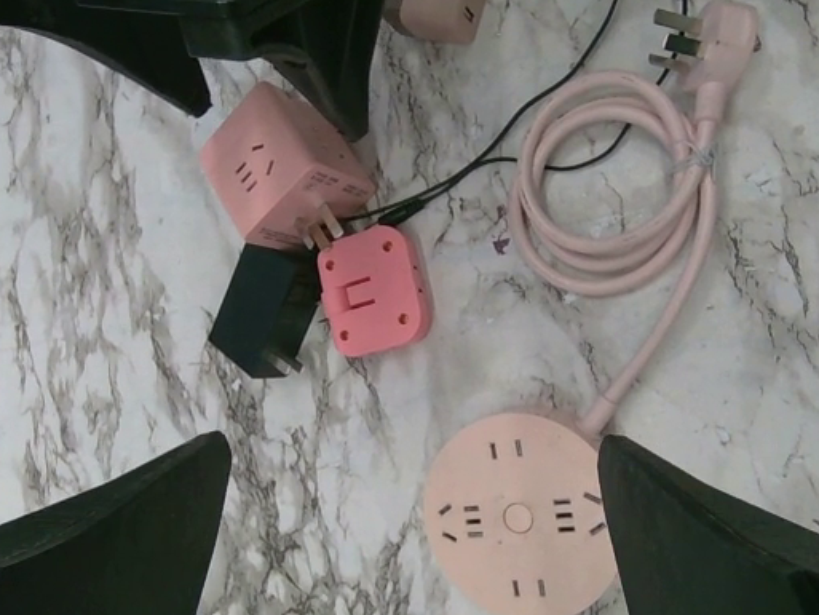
Which would survive longer if the image were gradually cropped from the right: the pink square adapter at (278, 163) or the round pink socket?
a. the round pink socket
b. the pink square adapter
b.
Is the statement 'the round pink socket is to the right of the gripper, as the camera sees it' false or true?
a. false
b. true
b.
To measure how far the pink square adapter is from the gripper, holding the tape's zero end at the gripper, which way would the tape run as seen from the camera, right or left?
a. left
b. right
a.
